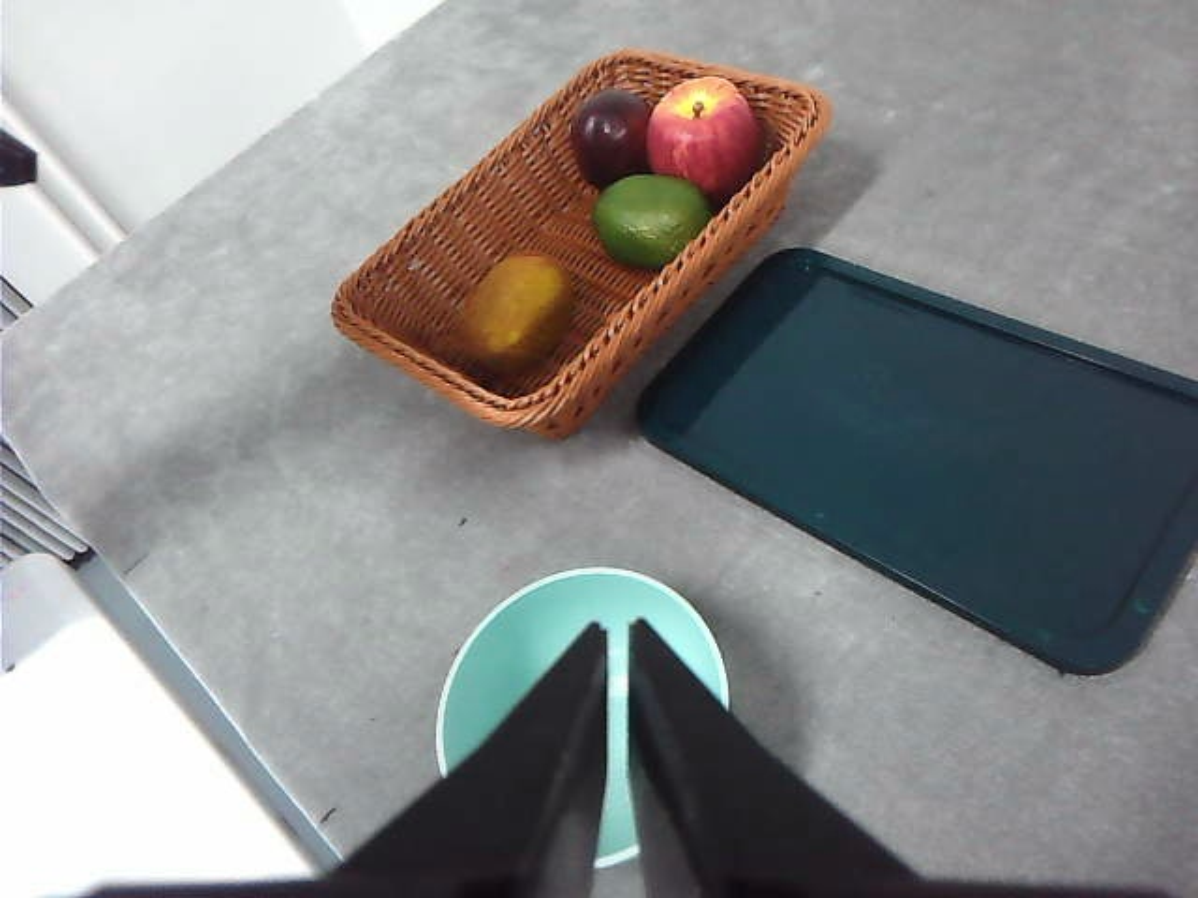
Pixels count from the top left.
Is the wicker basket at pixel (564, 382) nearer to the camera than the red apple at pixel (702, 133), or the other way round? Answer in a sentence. Of the red apple at pixel (702, 133) and the wicker basket at pixel (564, 382), the one in front from the camera's view is the wicker basket.
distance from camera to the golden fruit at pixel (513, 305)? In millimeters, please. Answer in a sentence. Measured from the camera, the golden fruit at pixel (513, 305) is 484 millimeters away.
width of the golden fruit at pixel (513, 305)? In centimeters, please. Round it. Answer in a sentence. For the golden fruit at pixel (513, 305), the width is 6 centimeters.
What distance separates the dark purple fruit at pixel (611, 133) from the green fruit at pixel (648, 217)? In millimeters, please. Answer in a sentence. Measured point to point, the dark purple fruit at pixel (611, 133) and the green fruit at pixel (648, 217) are 80 millimeters apart.
